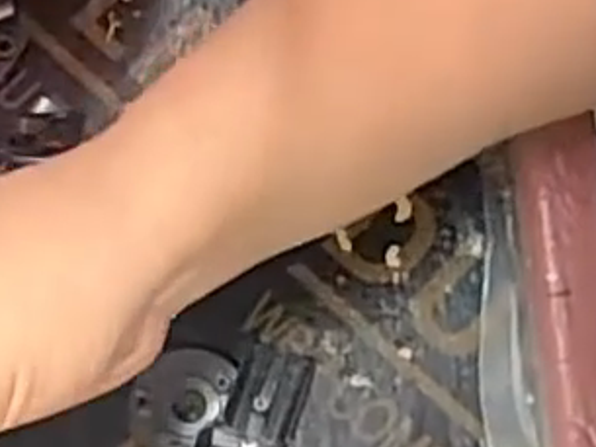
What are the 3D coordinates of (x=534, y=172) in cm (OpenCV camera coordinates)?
(7.9, -1.7, 41.7)

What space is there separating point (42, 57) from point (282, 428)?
0.161 metres

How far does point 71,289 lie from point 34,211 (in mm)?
23

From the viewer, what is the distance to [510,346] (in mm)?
405

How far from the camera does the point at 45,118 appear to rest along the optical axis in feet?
1.368

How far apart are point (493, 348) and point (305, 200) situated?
0.106 metres

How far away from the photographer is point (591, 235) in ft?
1.330

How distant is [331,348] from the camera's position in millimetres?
406

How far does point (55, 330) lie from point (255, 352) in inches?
5.04

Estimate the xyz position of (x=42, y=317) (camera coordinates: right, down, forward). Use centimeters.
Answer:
(-6.1, 2.2, 28.3)

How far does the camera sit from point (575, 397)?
1.287ft

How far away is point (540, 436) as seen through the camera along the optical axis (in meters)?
0.393

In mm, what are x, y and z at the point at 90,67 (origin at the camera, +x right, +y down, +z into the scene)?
(-75, -57, 438)

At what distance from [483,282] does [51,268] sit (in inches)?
6.92

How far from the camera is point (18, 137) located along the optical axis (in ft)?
1.335

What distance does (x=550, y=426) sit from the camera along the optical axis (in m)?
0.392

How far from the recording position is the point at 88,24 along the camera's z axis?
443 millimetres

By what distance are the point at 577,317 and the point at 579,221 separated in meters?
0.032
